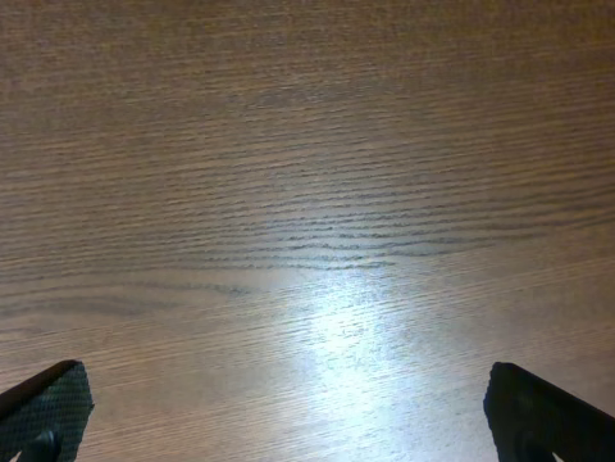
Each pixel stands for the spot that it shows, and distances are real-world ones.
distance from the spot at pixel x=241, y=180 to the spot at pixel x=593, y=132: 7.1 inches.
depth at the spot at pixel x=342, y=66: 6.8 inches.
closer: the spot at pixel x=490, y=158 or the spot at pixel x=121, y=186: The spot at pixel x=121, y=186.
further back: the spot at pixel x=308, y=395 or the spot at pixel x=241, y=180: The spot at pixel x=308, y=395.
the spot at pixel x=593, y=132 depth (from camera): 8.6 inches.
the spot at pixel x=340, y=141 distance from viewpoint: 7.3 inches.
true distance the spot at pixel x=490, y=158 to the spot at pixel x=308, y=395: 6.3 inches.
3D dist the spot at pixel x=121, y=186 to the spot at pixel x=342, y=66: 4.1 inches.
